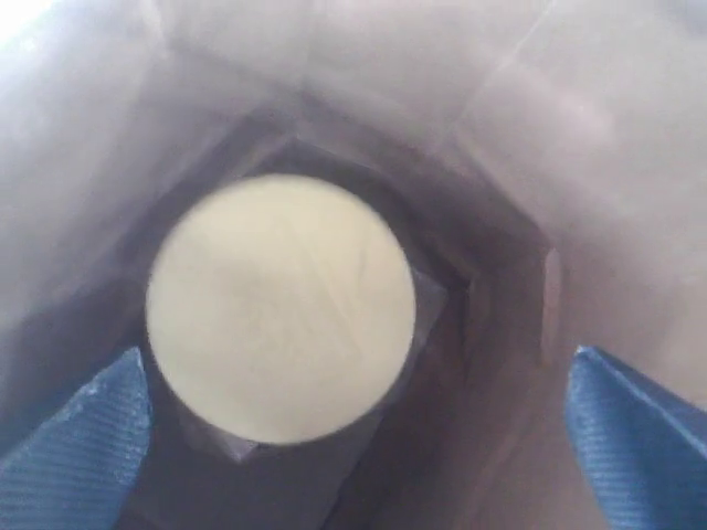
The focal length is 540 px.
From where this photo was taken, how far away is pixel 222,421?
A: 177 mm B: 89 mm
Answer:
A
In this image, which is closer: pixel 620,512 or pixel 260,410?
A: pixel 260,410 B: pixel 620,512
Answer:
B
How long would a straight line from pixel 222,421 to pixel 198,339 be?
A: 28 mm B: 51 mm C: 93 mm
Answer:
A
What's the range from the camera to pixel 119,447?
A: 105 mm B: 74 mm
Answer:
A
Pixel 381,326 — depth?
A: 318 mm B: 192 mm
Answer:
B
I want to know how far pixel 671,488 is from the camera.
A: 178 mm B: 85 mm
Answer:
B
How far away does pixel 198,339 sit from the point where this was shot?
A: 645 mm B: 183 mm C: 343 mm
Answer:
B
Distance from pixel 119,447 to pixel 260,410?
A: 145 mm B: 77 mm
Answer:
B
